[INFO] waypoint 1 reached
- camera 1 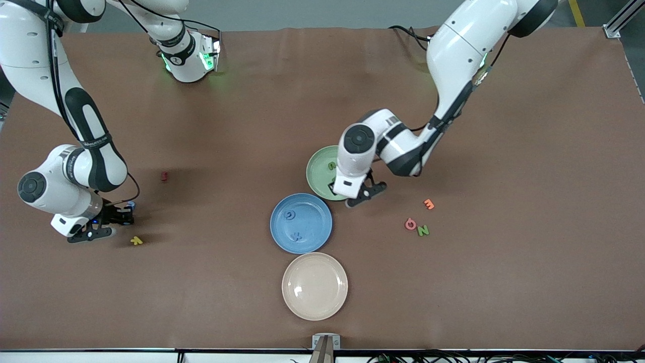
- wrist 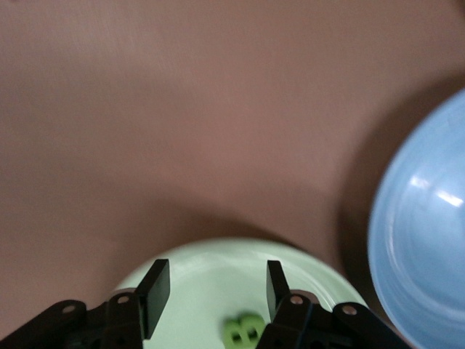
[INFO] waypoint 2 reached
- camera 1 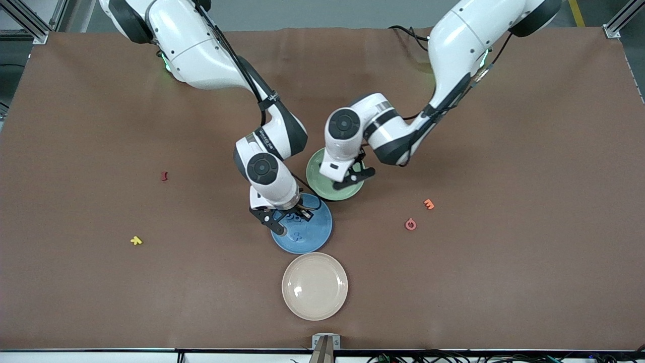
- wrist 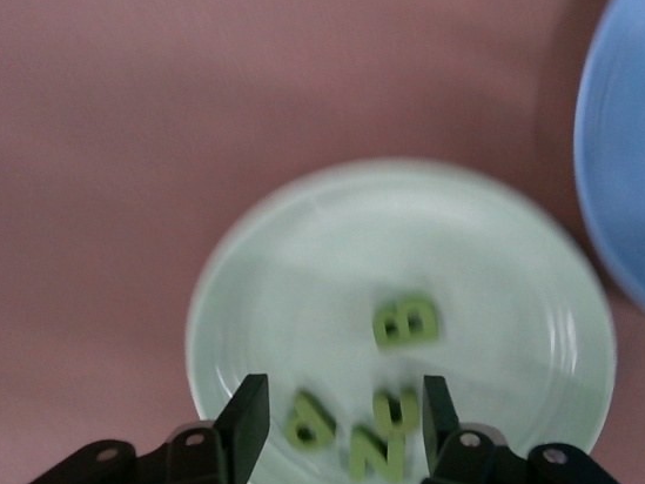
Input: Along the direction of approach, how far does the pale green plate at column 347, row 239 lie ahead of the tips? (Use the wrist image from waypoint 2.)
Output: 59 mm.
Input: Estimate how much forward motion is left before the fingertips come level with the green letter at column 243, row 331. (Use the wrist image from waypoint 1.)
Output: 26 mm.
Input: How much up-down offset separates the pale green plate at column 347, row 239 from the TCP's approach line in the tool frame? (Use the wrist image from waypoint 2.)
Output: Up by 59 mm.
